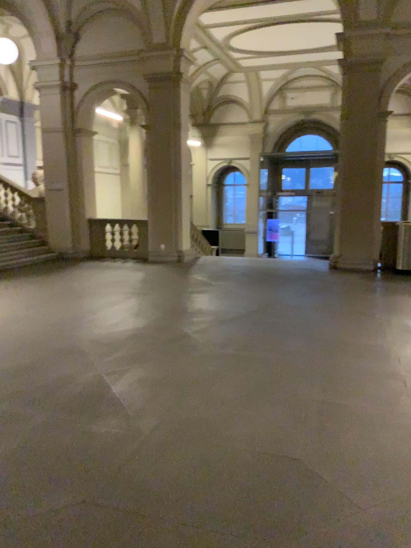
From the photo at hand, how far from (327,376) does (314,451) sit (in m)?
1.23

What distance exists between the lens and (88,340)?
4918 millimetres

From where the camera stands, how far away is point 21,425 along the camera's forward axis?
3133 mm

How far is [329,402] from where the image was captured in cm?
347

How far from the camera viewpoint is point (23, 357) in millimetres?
4410

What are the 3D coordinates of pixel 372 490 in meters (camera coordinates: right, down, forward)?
(0.90, 1.19, 2.44)

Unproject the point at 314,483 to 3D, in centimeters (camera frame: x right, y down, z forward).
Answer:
(60, 118, 250)

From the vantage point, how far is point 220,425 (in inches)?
123

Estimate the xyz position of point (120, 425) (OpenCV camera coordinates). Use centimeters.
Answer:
(-58, 108, 312)

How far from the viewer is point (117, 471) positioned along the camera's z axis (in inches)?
103

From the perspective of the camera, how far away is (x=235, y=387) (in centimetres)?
376

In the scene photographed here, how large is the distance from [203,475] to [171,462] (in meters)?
0.23

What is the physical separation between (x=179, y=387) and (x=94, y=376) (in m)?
0.78

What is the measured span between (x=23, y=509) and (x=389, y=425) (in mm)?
2320

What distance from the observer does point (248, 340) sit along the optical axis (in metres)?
4.96

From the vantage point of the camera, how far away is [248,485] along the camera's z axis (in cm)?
248
